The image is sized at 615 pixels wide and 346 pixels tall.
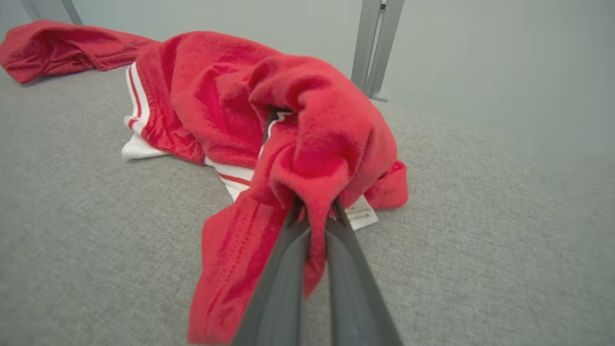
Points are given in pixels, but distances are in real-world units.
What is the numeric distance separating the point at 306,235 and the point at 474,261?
12.6 cm

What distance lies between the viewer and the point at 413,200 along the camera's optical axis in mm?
173

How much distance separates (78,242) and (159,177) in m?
0.063

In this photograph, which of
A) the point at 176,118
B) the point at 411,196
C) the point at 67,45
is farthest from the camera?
the point at 67,45

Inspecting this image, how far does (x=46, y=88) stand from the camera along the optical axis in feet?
0.931

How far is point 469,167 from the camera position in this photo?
0.204 meters

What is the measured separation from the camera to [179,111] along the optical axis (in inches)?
6.61

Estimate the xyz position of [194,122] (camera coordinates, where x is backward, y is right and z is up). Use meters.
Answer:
(-0.163, -0.078, 0.034)

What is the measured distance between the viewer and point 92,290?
0.409 feet

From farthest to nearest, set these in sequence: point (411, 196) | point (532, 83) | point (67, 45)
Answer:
point (532, 83) → point (67, 45) → point (411, 196)

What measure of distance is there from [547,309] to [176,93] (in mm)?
273

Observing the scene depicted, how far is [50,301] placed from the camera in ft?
0.393

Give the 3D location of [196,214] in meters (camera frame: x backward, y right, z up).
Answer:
(-0.158, -0.074, -0.028)

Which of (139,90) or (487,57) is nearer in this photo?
(139,90)

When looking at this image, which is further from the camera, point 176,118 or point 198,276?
point 176,118

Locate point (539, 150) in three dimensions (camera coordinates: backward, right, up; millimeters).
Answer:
(-235, 238, 22)

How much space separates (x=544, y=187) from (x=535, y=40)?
0.377 m

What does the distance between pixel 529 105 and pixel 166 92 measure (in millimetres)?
632

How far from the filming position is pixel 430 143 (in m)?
0.227

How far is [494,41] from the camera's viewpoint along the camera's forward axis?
16.57 inches

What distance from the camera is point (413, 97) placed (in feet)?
1.794

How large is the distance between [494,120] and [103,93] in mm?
694

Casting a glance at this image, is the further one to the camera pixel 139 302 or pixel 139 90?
pixel 139 90
